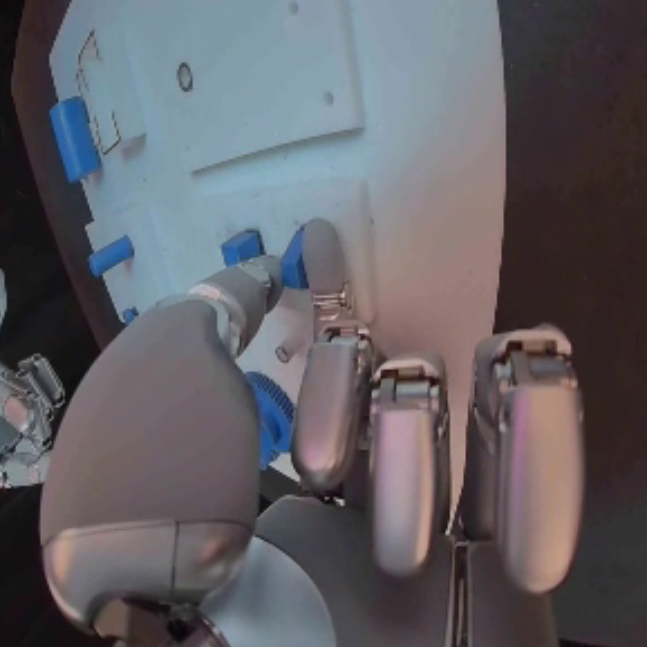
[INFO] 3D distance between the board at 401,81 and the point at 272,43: 53 millimeters
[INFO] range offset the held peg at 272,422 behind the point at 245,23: 110 millimeters
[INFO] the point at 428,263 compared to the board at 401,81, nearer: the board at 401,81
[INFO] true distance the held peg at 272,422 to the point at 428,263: 143 millimeters
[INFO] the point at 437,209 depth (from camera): 105 millimeters
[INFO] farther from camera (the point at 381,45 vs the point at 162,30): the point at 162,30
